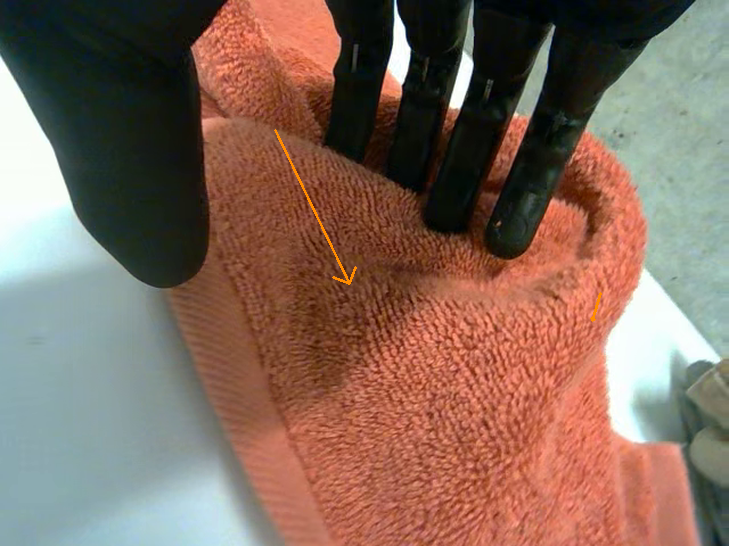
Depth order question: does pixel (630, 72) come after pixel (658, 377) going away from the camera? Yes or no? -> yes
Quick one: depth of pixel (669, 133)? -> Pixel (669, 133) sits about 543 millimetres away.
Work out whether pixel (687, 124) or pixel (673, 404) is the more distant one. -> That's pixel (687, 124).
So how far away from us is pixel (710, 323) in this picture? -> I'd estimate 556 millimetres.
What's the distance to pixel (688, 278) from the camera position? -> I'd say 561 millimetres.
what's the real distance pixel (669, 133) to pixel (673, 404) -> roughly 372 millimetres
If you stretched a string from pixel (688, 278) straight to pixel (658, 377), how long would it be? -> Straight line: 295 millimetres.
